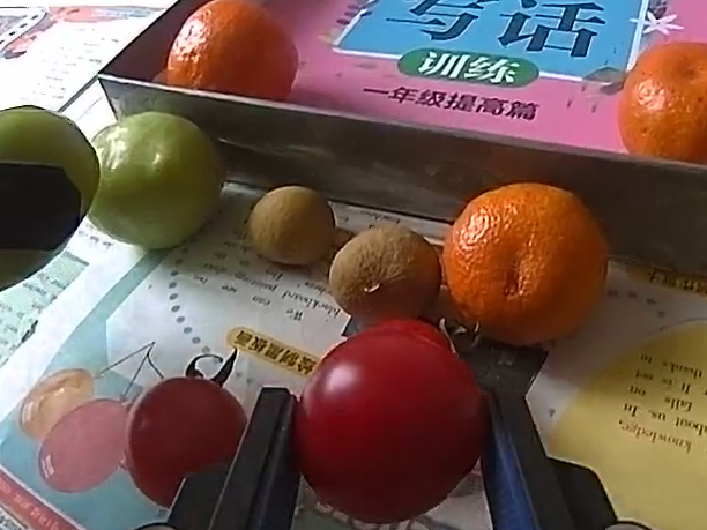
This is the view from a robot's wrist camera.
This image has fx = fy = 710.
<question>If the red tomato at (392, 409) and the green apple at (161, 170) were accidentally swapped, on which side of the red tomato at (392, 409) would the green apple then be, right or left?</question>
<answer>right</answer>
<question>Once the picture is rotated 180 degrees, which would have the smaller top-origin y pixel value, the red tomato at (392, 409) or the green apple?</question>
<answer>the red tomato</answer>
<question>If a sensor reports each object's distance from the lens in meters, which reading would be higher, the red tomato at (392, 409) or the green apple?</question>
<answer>the green apple</answer>
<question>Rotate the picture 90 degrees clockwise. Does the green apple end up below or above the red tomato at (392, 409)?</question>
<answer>above</answer>
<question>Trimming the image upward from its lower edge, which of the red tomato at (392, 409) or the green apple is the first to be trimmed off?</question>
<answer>the red tomato</answer>
